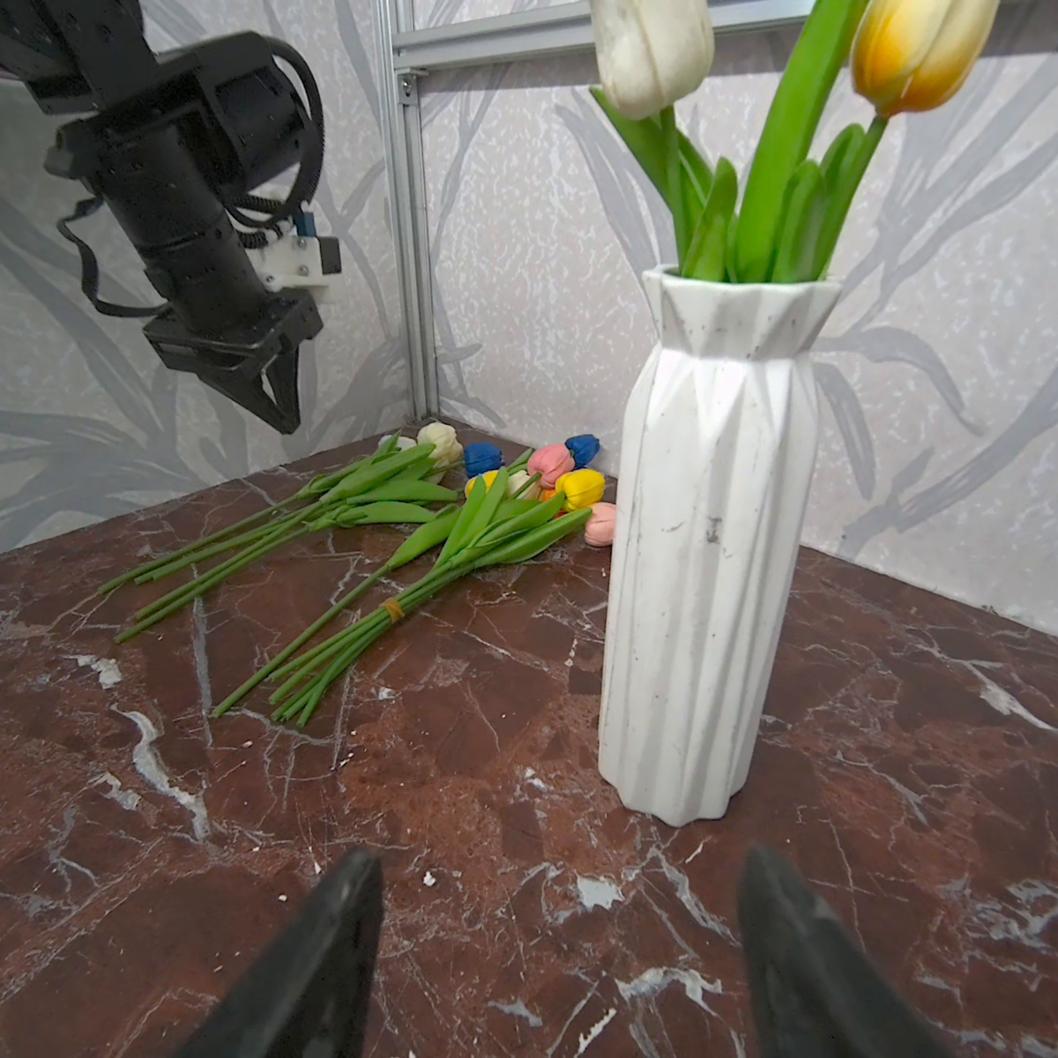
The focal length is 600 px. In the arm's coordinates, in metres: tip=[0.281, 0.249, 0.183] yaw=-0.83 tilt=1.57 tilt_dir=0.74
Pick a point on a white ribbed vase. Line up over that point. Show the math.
White ribbed vase: pixel (709, 566)
Going straight down, the gripper lands: below the picture
Gap right in the picture ≈ 0.065 m
Gap up in the picture ≈ 0.141 m
Picture right, in the arm's axes = (cos(yaw), sin(yaw)) = (cos(-0.83), sin(-0.83)) = (0.675, -0.738)
Picture up, in the arm's axes = (-sin(yaw), cos(yaw)) = (0.738, 0.675)
Move = gap right · picture right + gap up · picture up = 0.065 · (0.675, -0.738) + 0.141 · (0.738, 0.675) = (0.148, 0.047) m
Target = tip + move = (0.281, 0.249) + (0.148, 0.047) = (0.429, 0.296) m
Distance to move = √(0.148² + 0.047²) = 0.155 m
Lined up to begin with (within 0.02 m)? 0.155 ≥ 0.02, so no
